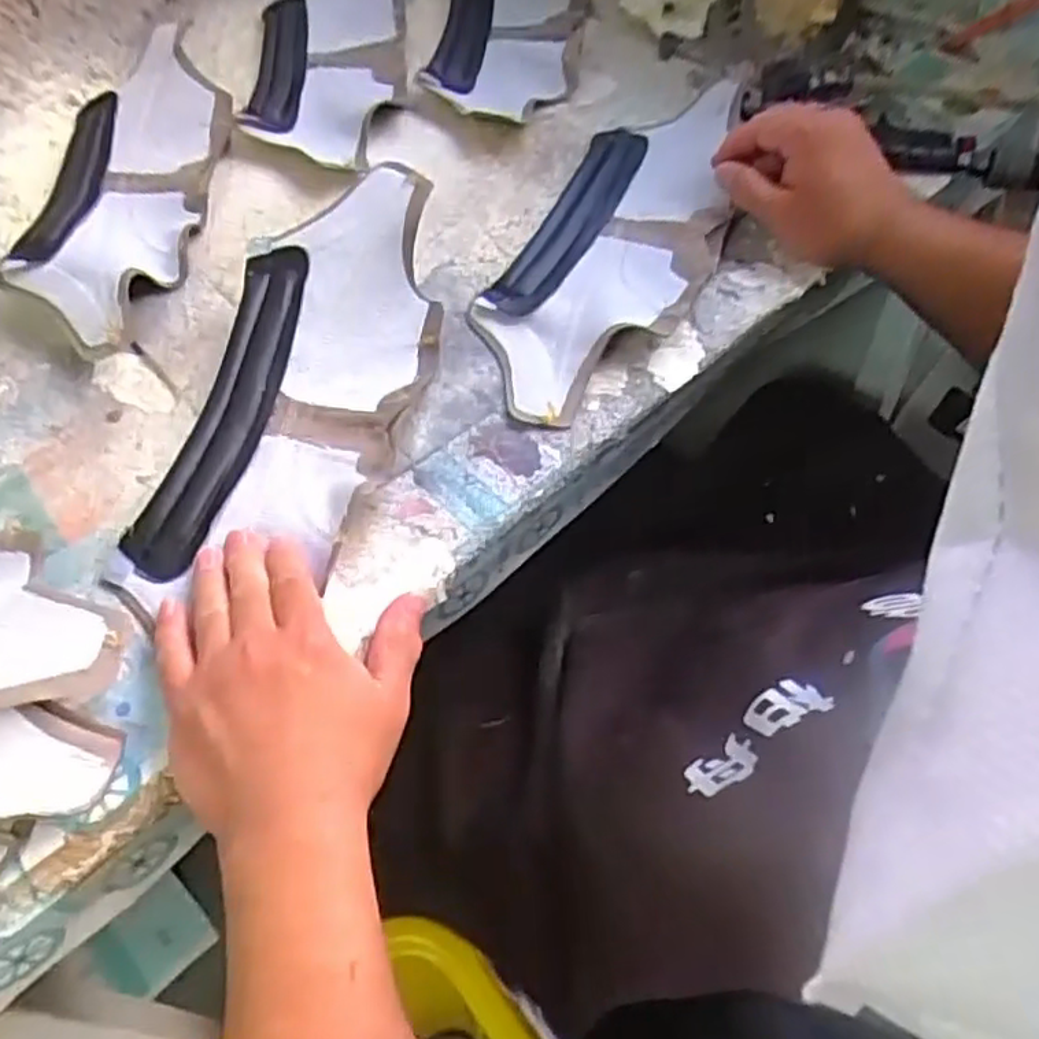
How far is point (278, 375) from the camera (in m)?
0.52
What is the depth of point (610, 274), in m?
0.60
